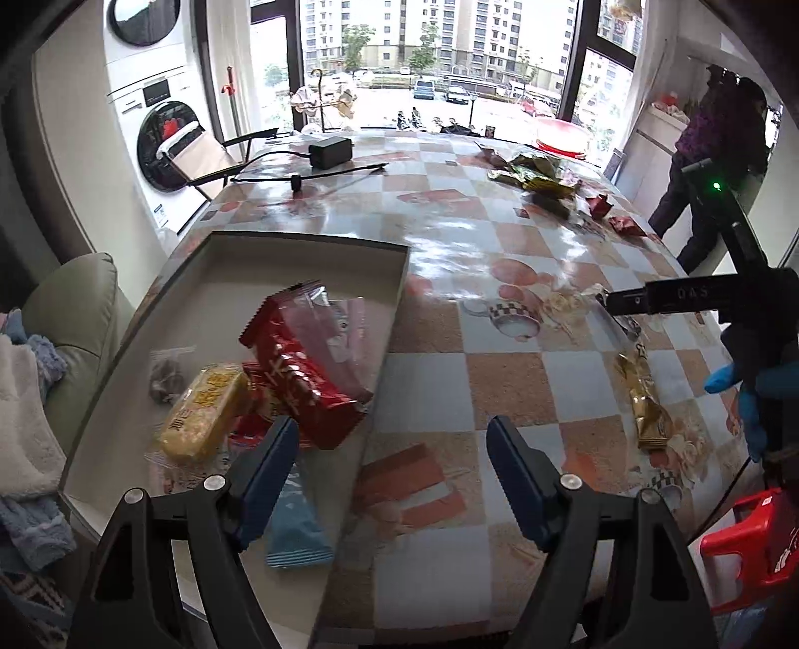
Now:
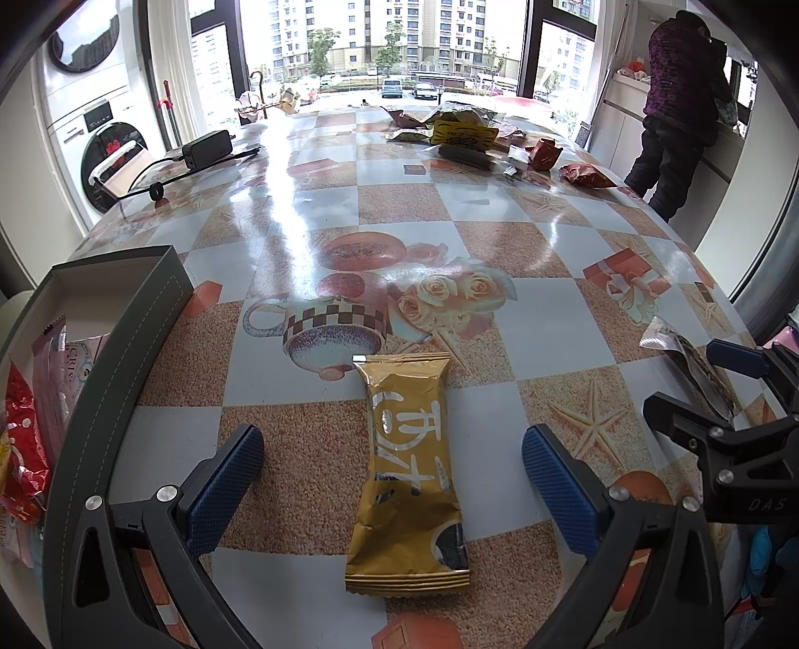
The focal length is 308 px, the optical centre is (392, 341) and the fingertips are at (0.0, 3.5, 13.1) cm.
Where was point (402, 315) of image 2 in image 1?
[546, 313]
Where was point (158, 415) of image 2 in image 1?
[417, 357]
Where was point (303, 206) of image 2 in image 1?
[461, 230]
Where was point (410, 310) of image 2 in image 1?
[549, 311]
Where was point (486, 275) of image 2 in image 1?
[579, 297]
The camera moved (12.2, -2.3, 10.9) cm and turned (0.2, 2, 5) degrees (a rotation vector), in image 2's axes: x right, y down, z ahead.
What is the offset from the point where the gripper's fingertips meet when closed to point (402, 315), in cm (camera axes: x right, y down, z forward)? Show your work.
Match in image 1: (546, 313)
Lens distortion: too large to triangulate
Depth ≈ 14.7 cm
Right of the camera = (x - centre x) × depth / focal length = (402 - 392) × 14.7 / 308 = 0.5 cm
Down from the camera = (y - centre y) × depth / focal length = (315 - 341) × 14.7 / 308 = -1.2 cm
Offset = (right, down, depth) - fingertips = (0.5, -1.2, 14.7) - (0.0, 3.5, 13.1) = (0.5, -4.7, 1.6) cm
Would closing now pinch that exact spot? no
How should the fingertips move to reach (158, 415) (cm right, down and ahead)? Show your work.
Match in image 1: (417, 357)
Lens distortion: too large to triangulate
Depth ≈ 11.3 cm
Right of the camera ≈ -11.2 cm
Down from the camera ≈ 3.6 cm
Offset = (right, down, depth) - fingertips = (-11.2, 3.6, 11.3) - (0.0, 3.5, 13.1) = (-11.2, 0.1, -1.8) cm
Would closing now pinch that exact spot? no
